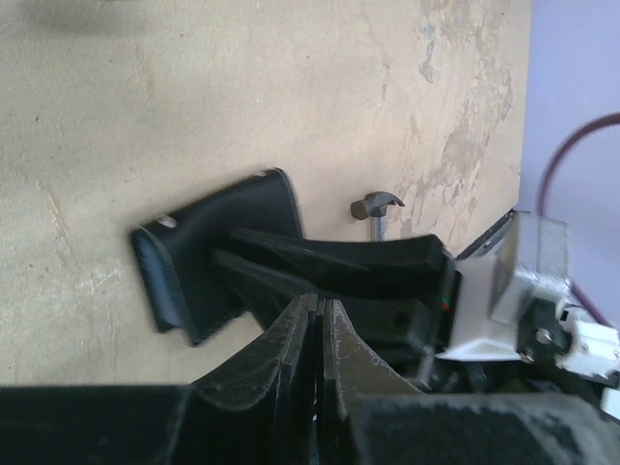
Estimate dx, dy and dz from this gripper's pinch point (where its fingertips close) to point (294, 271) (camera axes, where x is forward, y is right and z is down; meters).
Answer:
(0.099, -0.012, -0.002)

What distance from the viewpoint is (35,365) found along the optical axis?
205mm

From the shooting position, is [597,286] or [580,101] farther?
[597,286]

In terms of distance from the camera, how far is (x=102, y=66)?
0.668ft

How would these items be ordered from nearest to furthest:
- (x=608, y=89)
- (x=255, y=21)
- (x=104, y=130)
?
(x=104, y=130) < (x=255, y=21) < (x=608, y=89)

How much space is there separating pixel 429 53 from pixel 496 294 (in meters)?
0.324

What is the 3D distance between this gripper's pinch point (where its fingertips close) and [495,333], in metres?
0.092

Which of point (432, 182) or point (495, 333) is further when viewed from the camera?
point (432, 182)

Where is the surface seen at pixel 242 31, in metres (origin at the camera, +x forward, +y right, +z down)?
(0.257, -0.041, -0.122)

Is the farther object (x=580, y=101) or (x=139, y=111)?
(x=580, y=101)

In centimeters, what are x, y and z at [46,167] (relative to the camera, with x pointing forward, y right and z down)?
(19.4, -11.8, -2.9)

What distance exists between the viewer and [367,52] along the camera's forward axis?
1.140 ft

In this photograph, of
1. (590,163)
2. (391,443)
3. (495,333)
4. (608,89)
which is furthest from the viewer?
(590,163)

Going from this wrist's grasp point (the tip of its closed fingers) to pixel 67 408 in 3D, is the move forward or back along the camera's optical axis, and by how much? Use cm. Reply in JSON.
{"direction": "back", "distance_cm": 11.5}

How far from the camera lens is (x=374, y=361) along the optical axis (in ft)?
0.285

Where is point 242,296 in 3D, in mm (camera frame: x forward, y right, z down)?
(253, -40, 39)

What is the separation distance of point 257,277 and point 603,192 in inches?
27.61

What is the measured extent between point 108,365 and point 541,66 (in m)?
0.763

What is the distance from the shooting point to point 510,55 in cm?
59.7

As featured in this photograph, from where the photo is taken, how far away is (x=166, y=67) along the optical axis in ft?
0.741

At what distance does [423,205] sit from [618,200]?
17.36 inches

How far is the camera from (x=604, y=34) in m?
0.607

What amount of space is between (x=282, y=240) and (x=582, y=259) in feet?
2.354

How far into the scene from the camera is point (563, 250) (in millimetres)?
175

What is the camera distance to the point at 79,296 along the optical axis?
0.214 metres

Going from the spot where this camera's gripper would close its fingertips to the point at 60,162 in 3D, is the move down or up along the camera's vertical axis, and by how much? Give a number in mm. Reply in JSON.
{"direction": "up", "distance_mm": 58}

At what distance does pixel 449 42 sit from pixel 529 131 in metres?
0.370
